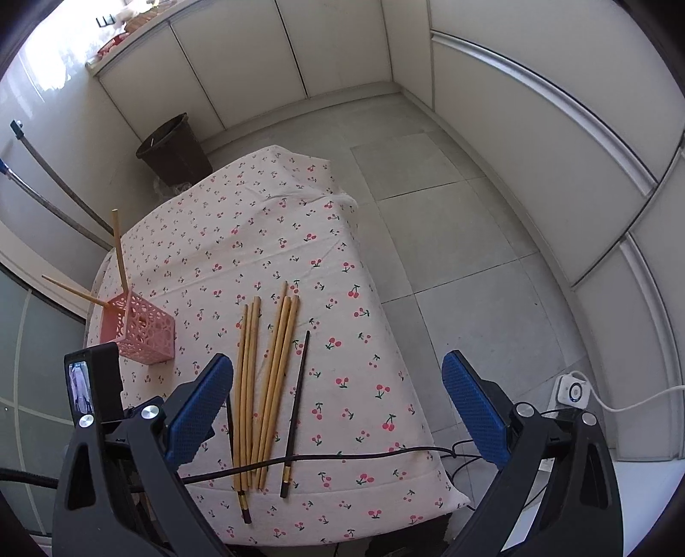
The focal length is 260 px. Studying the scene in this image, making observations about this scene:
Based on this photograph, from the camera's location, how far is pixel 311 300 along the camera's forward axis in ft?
1.043

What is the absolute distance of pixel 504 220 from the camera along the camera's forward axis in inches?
23.83

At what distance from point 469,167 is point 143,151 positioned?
123.6cm

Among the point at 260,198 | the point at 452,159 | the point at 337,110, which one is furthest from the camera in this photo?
the point at 337,110

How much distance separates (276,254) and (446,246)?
1.417ft

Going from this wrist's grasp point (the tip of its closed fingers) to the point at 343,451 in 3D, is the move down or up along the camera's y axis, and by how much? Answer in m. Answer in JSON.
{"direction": "down", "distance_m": 0.136}

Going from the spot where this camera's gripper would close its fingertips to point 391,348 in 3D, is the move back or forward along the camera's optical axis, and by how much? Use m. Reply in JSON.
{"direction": "forward", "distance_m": 0.150}

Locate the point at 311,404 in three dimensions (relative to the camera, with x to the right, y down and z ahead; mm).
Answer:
(-28, 130, 261)

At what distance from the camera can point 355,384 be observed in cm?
26.2

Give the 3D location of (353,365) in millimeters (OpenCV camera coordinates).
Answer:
(16, 88, 272)

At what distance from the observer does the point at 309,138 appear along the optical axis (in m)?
0.945

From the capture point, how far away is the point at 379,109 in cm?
97.0

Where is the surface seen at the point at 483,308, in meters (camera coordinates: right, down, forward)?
(0.322, 0.055, 0.520)

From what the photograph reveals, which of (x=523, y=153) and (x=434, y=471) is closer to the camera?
(x=434, y=471)

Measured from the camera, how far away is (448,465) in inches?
15.68

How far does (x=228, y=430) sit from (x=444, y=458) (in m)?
0.410

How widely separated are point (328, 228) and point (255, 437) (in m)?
0.286

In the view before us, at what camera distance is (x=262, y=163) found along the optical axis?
46.4cm

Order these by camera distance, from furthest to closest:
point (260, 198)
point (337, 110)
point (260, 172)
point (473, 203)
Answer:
1. point (337, 110)
2. point (473, 203)
3. point (260, 172)
4. point (260, 198)

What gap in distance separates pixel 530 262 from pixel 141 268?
882 millimetres

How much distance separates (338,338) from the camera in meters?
0.290

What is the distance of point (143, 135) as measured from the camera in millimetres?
834

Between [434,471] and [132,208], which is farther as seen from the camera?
[132,208]

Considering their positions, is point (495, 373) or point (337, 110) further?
point (337, 110)

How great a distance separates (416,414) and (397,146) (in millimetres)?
853

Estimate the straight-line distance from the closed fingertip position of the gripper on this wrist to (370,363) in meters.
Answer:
0.151

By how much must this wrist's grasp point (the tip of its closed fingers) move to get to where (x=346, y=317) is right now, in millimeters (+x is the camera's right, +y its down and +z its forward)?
(9, 3, 170)
